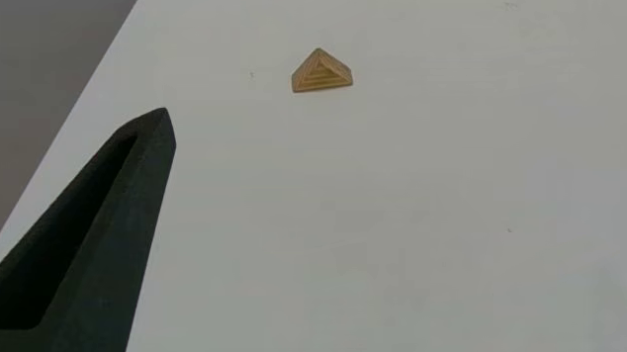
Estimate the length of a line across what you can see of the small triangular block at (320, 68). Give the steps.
Physical size ~ 4.2 cm
Opposite edges: (293, 72), (345, 65)
Size in the image = sqrt((345 - 293)**2 + (72 - 65)**2) = 52 px
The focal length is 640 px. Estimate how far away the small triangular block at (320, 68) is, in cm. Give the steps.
Depth = focal length * physical size / size in the image = 640 * 4.2 / 52 = 51.7 cm
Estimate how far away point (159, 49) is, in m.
0.567
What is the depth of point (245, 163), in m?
0.444
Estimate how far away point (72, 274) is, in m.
0.081
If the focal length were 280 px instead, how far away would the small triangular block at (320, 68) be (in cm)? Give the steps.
Depth = focal length * physical size / size in the image = 280 * 4.2 / 52 = 22.6 cm
